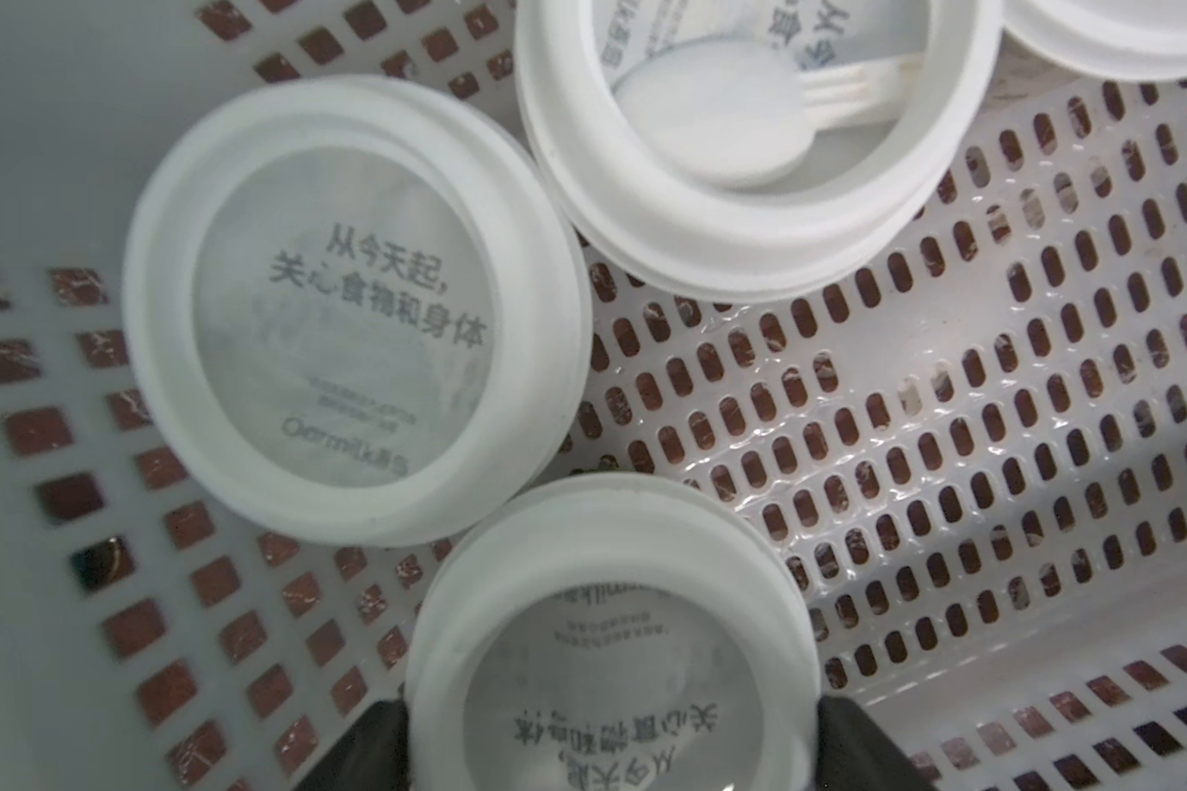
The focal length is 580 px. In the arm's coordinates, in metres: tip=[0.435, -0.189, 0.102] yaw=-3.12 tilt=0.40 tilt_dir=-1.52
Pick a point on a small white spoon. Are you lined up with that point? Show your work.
Small white spoon: pixel (722, 105)
Spot straight below the gripper: (609, 722)
Offset right in the image ≈ 0.017 m
Offset up in the image ≈ 0.092 m
Image right, in the arm's axes = (cos(yaw), sin(yaw)) = (cos(-3.12), sin(-3.12)) = (-1.000, -0.022)
Image up, in the arm's axes = (-sin(yaw), cos(yaw)) = (0.022, -1.000)
Move = offset right × image right + offset up × image up = 0.017 × (-1.000, -0.022) + 0.092 × (0.022, -1.000) = (-0.015, -0.092) m
New position = tip + move = (0.435, -0.189) + (-0.015, -0.092) = (0.420, -0.281) m
Length of the move = √((-0.015)² + (-0.092)²) = 0.093 m
Lined up (within 0.02 m)? 0.093 ≥ 0.02, so no
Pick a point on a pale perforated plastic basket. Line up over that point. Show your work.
Pale perforated plastic basket: pixel (1072, 446)
Spot straight below the gripper: (609, 722)
Offset right in the image ≈ 0.131 m
Offset up in the image ≈ 0.031 m
Image right, in the arm's axes = (cos(yaw), sin(yaw)) = (cos(-3.12), sin(-3.12)) = (-1.000, -0.022)
Image up, in the arm's axes = (-sin(yaw), cos(yaw)) = (0.022, -1.000)
Move = offset right × image right + offset up × image up = 0.131 × (-1.000, -0.022) + 0.031 × (0.022, -1.000) = (-0.130, -0.034) m
New position = tip + move = (0.435, -0.189) + (-0.130, -0.034) = (0.305, -0.223) m
Length of the move = √((-0.130)² + (-0.034)²) = 0.134 m
Lined up already (within 0.02 m)? 0.134 ≥ 0.02, so no
